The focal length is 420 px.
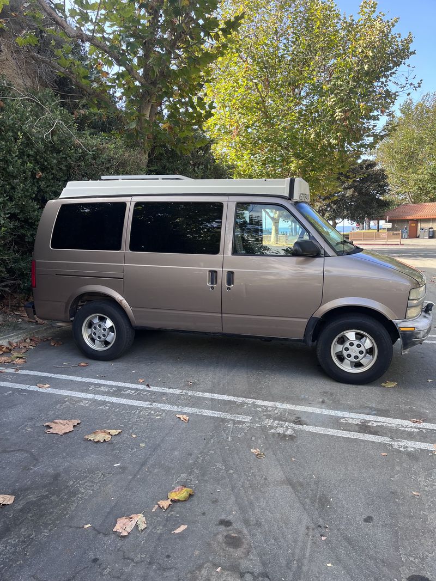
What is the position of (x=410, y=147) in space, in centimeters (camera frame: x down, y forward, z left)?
(-1605, 4716, -2158)

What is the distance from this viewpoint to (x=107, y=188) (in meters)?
5.62

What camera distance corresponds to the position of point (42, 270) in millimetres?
5840

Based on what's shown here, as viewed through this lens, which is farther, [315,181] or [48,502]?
[315,181]

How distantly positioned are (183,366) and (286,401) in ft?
5.24

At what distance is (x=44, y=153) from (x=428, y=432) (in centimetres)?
701

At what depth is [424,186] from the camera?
49.2 meters

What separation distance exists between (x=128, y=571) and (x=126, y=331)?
11.4 feet

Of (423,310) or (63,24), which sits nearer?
(423,310)

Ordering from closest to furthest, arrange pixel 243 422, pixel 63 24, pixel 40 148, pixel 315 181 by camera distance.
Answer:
pixel 243 422
pixel 40 148
pixel 63 24
pixel 315 181

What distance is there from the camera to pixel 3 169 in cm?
656

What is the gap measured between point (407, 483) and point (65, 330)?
5952 mm

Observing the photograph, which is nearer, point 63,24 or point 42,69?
point 63,24

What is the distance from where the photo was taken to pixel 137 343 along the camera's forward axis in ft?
21.1

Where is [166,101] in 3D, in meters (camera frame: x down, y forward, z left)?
(-4.64, 10.30, 1.26)

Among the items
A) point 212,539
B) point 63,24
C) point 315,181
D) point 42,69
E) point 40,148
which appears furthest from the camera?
point 315,181

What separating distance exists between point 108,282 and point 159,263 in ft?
2.52

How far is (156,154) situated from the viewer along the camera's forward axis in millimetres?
11492

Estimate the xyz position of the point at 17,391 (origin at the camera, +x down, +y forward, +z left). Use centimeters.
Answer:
(112, 468, 222)

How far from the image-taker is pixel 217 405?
4277mm

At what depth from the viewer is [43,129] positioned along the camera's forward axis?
7250 millimetres

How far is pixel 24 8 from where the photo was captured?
10000 millimetres

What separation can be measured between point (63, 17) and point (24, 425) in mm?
9210
